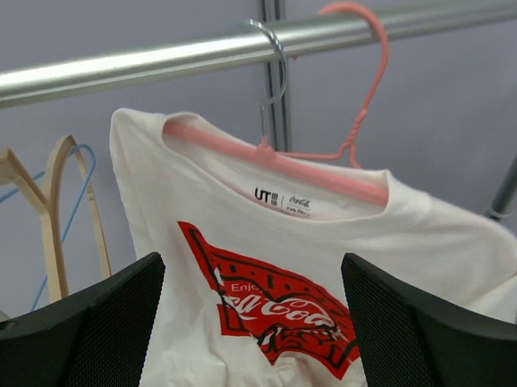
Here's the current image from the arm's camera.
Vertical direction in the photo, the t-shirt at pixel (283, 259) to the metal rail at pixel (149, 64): up.
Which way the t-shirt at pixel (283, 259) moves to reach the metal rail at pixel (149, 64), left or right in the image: left.
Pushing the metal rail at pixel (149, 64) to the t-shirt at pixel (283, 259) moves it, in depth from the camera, farther
